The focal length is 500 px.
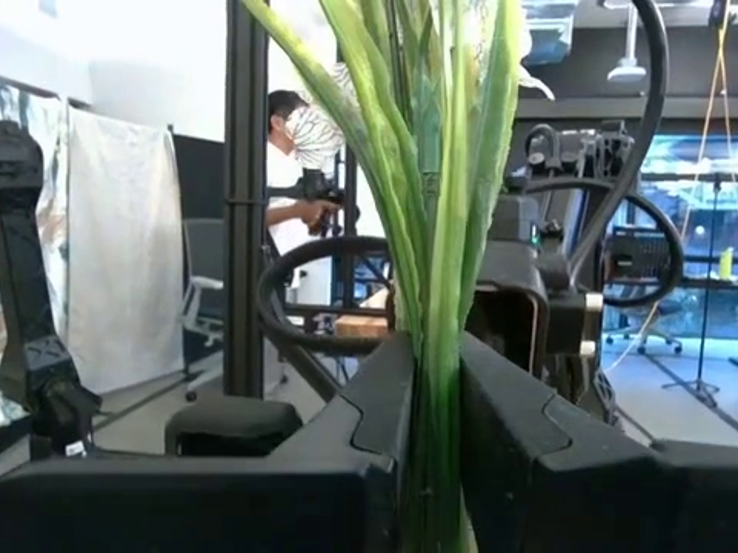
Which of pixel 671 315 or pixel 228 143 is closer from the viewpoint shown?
pixel 228 143

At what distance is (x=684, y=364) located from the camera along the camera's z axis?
3.852 meters

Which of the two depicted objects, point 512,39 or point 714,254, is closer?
point 512,39

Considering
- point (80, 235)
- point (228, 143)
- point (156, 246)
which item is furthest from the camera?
point (156, 246)

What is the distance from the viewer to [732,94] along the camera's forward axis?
3.977m

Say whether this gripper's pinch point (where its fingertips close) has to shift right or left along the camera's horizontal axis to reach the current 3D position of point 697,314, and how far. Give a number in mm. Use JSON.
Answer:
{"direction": "right", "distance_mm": 2748}

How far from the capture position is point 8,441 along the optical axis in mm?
2391

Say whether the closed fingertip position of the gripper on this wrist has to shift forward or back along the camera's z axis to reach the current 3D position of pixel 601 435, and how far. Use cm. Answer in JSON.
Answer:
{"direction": "back", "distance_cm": 4.7}

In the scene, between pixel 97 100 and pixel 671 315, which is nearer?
pixel 97 100

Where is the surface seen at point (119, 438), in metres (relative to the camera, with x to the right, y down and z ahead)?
(-1.292, 0.841, 2.638)

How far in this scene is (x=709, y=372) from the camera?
3709 mm

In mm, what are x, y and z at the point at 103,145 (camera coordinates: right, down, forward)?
(-1579, -785, 3023)

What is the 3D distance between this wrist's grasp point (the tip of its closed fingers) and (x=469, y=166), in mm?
42

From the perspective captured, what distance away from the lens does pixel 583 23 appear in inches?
158.58

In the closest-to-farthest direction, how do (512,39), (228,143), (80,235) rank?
1. (512,39)
2. (228,143)
3. (80,235)

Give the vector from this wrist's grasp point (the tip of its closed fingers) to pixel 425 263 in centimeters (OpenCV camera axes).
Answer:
(-0.3, -2.0, 0.0)

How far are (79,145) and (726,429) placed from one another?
13.208 ft

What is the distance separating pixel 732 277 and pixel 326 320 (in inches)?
141.87

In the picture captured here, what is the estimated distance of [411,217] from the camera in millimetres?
110

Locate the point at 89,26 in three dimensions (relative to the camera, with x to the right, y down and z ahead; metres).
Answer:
(-1.970, -1.768, 3.567)

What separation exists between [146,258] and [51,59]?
59.15 inches

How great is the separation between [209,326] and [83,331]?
2.317ft

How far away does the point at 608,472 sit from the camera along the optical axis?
4.4 cm

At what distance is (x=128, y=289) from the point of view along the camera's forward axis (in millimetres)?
3193

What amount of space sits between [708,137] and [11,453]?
5.226 metres

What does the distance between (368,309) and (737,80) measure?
4.148 meters

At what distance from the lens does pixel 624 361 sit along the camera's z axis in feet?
13.066
